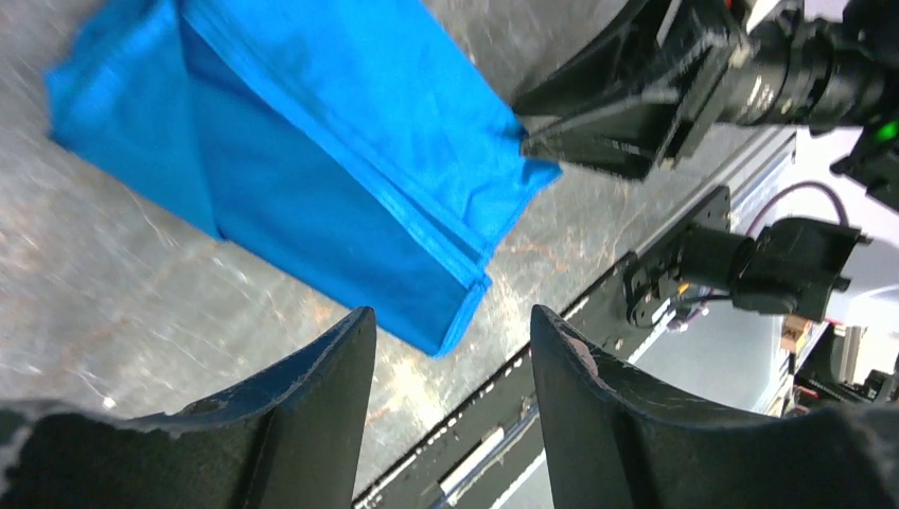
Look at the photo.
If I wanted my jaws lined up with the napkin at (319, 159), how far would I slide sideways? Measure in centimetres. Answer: 6.8 cm left
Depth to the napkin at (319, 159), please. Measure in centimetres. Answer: 23.7 cm
